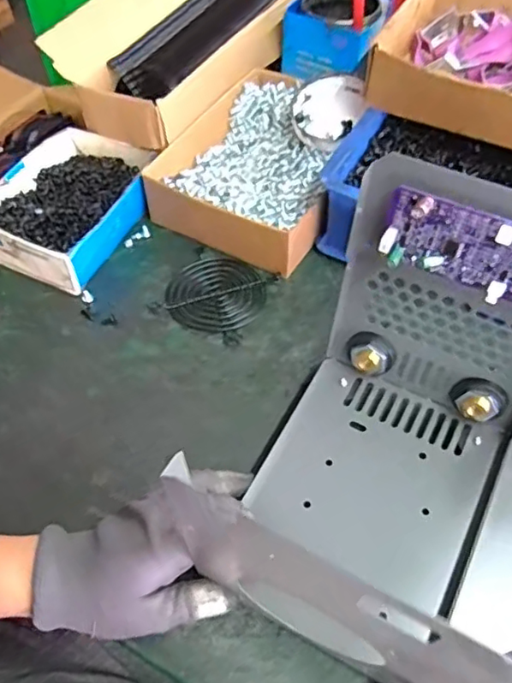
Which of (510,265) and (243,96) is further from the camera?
(243,96)

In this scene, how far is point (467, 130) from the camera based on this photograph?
53.3 cm

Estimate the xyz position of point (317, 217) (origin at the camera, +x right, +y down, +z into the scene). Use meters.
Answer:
(0.056, -0.110, 0.540)

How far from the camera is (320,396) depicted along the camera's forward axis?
449 millimetres

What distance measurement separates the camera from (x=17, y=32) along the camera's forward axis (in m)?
2.381

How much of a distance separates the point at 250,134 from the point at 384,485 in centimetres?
40.5

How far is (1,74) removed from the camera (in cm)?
96.6

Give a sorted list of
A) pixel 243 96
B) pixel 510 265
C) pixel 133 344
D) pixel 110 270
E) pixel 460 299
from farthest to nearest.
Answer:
pixel 243 96, pixel 110 270, pixel 133 344, pixel 460 299, pixel 510 265

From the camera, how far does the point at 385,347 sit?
0.438 metres

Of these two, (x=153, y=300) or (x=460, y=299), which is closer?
(x=460, y=299)

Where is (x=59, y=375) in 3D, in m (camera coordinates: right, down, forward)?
(-0.165, 0.030, 0.477)

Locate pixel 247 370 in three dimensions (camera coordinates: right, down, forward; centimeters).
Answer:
(-0.8, 2.6, 48.2)

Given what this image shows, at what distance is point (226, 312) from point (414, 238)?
8.46 inches

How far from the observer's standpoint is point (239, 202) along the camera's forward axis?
0.561 meters

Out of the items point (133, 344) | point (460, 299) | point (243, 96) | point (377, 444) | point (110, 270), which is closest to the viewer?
point (460, 299)

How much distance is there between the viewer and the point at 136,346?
49.7 centimetres

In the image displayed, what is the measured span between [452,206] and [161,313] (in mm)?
280

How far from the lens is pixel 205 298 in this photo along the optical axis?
53.0 cm

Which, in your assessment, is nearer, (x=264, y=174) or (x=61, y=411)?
(x=61, y=411)

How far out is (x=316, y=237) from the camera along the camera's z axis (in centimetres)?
55.8

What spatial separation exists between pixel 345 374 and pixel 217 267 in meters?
0.169

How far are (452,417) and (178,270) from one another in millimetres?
281

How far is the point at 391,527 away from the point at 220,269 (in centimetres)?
28.5
